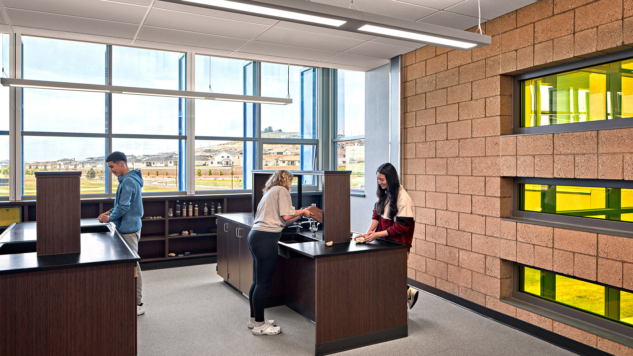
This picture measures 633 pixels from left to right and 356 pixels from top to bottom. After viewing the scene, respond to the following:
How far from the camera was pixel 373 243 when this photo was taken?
357 centimetres

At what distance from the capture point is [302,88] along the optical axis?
7770 millimetres

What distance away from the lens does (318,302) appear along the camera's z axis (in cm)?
309

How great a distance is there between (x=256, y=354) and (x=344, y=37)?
3.27 meters

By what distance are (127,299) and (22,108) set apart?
4.65 meters

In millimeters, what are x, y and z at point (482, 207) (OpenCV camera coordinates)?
(1635, 295, 4040)

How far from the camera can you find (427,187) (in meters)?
4.78

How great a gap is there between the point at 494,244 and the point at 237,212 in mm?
4201

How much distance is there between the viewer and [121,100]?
631 centimetres

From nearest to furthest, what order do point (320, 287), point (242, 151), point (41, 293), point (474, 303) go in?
point (41, 293) → point (320, 287) → point (474, 303) → point (242, 151)

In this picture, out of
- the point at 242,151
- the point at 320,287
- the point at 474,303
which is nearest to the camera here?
the point at 320,287

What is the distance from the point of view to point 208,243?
6636mm

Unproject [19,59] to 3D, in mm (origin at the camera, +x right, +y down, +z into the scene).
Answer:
(-4110, -1648, 5676)

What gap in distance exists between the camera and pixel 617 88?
3.09 meters

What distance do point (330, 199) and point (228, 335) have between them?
1.47 m

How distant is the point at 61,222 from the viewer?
2793 millimetres

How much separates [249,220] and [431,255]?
214 cm

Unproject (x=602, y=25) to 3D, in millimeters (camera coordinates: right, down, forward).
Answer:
(2115, -1131, 3038)

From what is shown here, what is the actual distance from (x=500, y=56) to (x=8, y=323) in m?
4.27

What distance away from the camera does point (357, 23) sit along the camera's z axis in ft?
8.47

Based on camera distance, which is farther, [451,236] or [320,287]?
[451,236]

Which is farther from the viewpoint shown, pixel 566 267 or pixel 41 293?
pixel 566 267

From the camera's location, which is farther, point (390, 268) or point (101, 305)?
point (390, 268)
